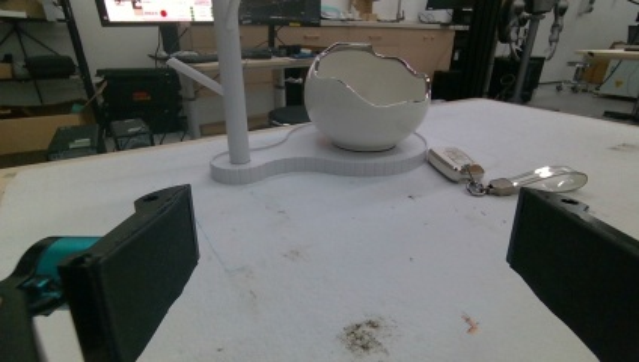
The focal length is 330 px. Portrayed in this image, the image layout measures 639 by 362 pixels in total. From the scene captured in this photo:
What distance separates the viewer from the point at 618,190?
12.09 inches

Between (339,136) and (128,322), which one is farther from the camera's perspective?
(339,136)

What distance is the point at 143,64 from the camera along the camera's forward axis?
2.887 meters

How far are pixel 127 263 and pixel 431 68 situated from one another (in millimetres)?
3318

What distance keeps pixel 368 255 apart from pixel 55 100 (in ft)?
9.591

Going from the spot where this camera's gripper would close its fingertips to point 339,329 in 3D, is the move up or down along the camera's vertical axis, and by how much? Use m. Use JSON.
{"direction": "down", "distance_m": 0.066}

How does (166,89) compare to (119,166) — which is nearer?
(119,166)

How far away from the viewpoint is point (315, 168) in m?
0.335

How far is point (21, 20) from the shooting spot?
2.173 meters

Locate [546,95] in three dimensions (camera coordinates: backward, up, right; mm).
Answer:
(-3595, 946, 2510)

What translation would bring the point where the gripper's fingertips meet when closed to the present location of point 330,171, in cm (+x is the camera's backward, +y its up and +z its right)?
(-21.8, 1.8, 0.2)

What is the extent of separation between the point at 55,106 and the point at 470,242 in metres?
2.563

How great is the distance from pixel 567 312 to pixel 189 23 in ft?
6.241

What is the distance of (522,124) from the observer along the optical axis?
52.5 cm

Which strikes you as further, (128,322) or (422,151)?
(422,151)

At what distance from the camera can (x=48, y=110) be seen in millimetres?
1949

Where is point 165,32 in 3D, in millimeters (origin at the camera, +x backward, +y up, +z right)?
(-1550, 709, -738)

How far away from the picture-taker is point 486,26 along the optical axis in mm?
1954

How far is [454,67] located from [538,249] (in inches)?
134.80

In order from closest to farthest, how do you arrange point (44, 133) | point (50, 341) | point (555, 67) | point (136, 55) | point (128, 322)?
point (128, 322) → point (50, 341) → point (44, 133) → point (136, 55) → point (555, 67)

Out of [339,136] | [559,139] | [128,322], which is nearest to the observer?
[128,322]

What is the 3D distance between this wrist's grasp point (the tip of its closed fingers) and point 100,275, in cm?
7.6

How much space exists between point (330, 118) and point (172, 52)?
1.565m

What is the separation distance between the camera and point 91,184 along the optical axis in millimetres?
302

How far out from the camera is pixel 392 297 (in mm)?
180

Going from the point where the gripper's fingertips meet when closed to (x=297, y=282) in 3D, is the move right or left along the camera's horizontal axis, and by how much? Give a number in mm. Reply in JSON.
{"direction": "left", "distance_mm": 22}

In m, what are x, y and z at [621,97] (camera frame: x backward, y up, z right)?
(-3.290, 0.849, 3.057)
